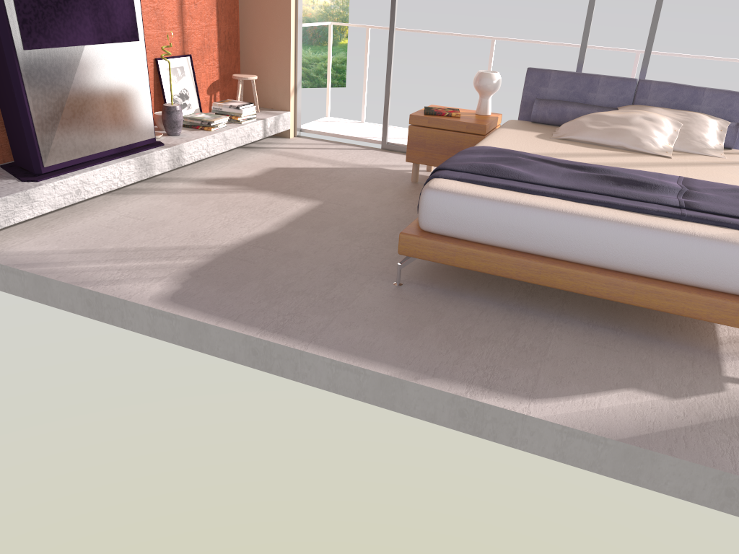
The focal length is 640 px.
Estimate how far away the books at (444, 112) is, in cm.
521.5
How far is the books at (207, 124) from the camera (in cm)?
558.5
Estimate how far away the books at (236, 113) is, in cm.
589.3
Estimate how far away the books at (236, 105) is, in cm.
586.8
